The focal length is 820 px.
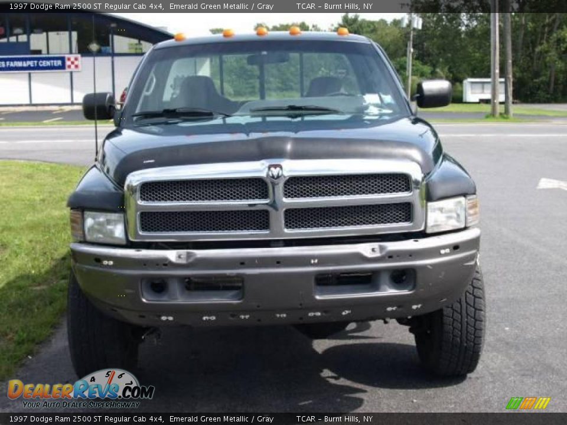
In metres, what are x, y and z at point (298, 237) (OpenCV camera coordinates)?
(0.07, 0.11, 3.72)

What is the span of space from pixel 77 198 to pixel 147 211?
446 millimetres

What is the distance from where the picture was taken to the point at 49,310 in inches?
231

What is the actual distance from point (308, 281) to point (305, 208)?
0.34 m

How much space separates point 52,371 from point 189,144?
5.53 ft

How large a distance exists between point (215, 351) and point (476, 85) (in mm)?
60794

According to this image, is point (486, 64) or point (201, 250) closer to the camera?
point (201, 250)

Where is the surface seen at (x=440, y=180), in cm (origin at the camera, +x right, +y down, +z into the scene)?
(74, -15, 387)

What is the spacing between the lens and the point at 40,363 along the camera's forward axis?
4809 millimetres

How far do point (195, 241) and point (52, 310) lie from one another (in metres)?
2.52

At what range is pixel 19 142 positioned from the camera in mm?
21578

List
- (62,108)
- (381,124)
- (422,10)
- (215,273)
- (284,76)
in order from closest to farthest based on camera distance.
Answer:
(215,273) < (381,124) < (284,76) < (62,108) < (422,10)

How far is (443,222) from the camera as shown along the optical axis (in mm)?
3863

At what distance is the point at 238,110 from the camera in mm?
4988

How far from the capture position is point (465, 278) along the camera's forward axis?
3922 millimetres

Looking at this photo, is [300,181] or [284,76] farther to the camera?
[284,76]

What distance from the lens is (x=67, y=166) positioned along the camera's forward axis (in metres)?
15.1

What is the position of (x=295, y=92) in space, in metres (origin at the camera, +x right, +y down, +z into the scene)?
(0.07, -0.77, 5.22)

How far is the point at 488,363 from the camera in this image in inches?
185

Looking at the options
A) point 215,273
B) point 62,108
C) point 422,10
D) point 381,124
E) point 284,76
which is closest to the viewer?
point 215,273

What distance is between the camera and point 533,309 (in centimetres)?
582

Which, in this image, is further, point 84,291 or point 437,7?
point 437,7

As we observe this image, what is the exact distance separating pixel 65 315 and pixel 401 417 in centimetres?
286
